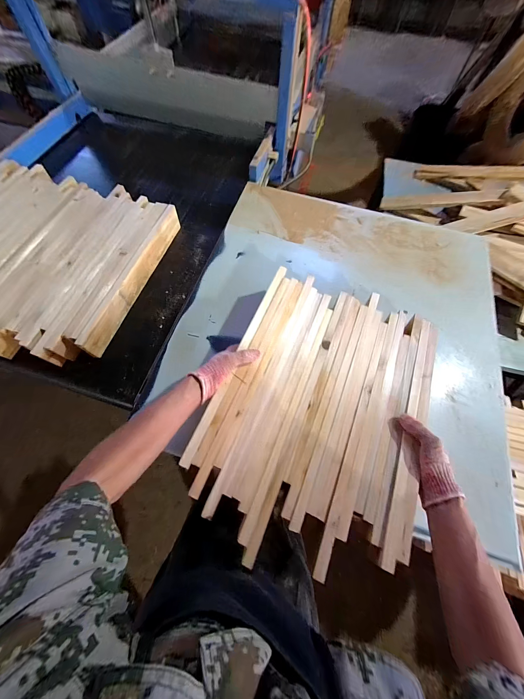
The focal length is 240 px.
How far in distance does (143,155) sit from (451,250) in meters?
1.205

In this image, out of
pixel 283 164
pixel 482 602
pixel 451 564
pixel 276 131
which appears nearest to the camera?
pixel 482 602

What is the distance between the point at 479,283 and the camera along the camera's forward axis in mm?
711

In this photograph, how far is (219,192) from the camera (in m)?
0.876

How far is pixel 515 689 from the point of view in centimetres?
25.3

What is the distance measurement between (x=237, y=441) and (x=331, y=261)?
0.586 metres

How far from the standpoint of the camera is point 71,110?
40.08 inches

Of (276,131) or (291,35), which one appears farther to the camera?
(276,131)

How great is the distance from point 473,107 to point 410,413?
223.0cm

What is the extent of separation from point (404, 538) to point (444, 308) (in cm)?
57.6

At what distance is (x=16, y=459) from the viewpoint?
4.448 ft

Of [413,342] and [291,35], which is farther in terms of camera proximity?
[291,35]

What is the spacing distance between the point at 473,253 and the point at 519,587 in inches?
35.69

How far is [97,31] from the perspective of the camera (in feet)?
5.330

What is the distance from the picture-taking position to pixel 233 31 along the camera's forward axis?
1357mm

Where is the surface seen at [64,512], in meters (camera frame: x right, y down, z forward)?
(-0.218, 0.180, 0.270)

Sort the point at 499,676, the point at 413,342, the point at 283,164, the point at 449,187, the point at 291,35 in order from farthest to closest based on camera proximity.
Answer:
the point at 449,187 → the point at 283,164 → the point at 291,35 → the point at 413,342 → the point at 499,676

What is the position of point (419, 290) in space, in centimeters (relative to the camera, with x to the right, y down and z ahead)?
(45.7, -17.1, 71.1)

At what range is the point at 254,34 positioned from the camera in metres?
1.332

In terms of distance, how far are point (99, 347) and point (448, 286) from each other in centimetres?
96.6

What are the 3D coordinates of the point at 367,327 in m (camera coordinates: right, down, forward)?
(0.247, -0.051, 0.573)

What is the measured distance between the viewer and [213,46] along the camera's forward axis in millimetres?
1436

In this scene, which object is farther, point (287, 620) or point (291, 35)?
point (291, 35)
